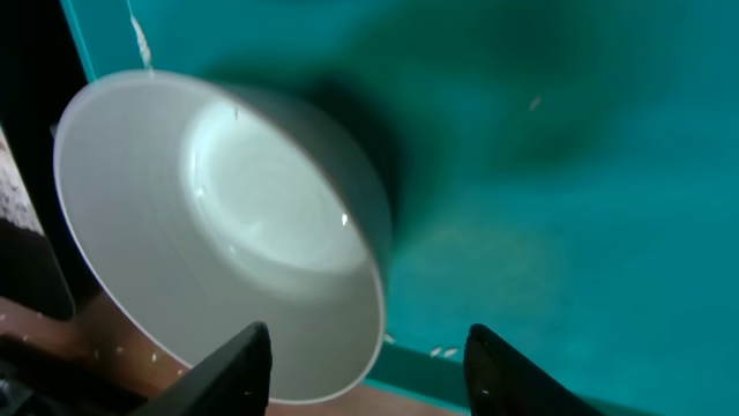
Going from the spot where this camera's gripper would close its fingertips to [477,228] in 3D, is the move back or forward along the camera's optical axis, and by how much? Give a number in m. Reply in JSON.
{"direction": "forward", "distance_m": 0.034}

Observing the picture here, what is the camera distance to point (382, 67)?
115 mm

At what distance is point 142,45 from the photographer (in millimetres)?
141

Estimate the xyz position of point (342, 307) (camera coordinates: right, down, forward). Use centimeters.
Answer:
(-0.9, 3.9, 14.4)

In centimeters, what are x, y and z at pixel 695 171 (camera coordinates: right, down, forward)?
(8.9, -0.9, 10.0)

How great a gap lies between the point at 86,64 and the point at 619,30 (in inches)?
7.00

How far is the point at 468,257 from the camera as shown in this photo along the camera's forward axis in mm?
135

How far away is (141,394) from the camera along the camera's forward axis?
0.29 m

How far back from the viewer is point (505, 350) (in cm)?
7.6

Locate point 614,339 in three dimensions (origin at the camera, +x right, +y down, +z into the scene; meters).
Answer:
(0.088, 0.047, 0.131)

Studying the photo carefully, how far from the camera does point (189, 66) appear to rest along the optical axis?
13.8 centimetres

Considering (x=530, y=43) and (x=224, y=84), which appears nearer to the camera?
(x=530, y=43)

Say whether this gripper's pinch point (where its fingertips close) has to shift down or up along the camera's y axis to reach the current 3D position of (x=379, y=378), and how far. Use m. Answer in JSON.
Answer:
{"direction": "down", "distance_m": 0.043}

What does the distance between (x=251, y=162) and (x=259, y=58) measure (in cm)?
3.8

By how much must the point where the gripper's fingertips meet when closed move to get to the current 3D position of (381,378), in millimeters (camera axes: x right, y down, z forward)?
(7, 43, 73)

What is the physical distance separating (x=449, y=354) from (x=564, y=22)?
0.424ft

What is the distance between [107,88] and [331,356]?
0.11m

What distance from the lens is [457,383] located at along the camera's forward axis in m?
0.16

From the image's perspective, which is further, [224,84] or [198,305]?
[198,305]

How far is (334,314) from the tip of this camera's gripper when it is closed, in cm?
5.2

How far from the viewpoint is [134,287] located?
14.9 centimetres

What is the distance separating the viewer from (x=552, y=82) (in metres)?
0.10

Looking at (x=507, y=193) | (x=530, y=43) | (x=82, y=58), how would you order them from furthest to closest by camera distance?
(x=82, y=58)
(x=507, y=193)
(x=530, y=43)

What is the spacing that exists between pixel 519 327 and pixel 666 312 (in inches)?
1.83

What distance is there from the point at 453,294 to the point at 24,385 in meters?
0.36

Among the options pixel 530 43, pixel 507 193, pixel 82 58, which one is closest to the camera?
pixel 530 43

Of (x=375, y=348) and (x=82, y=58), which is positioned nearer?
(x=375, y=348)
